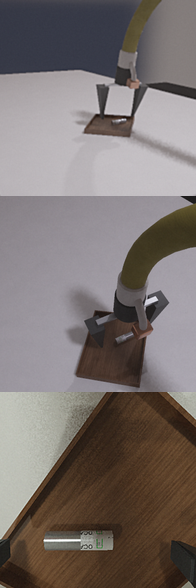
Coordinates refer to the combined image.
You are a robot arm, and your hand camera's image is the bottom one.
Operator: right shift needed to reach the tray at x=134, y=496? (Y/N)
Robot: Y
Operator: Would the gripper still be short of the tray at x=134, y=496 after advancing 0.9 cm in the direction it points? (Y/N)
Robot: Y
Operator: What distance along the pointing axis separates the jaws from the battery at x=78, y=540? Answer in a sentence.
Robot: The approach-axis offset between the TCP and the battery at x=78, y=540 is 1.1 cm.
Operator: State the lateral offset of the battery at x=78, y=540 with respect to the gripper tips. Answer in a sentence.
Robot: The lateral offset of the battery at x=78, y=540 from the gripper fingertips is 0.9 cm to the left.
Operator: In the camera's picture, would you move the gripper up or down to point at the tray at x=134, y=496? Answer in a sentence.
Robot: For pointing at the tray at x=134, y=496, the required shift in the wrist image is up.
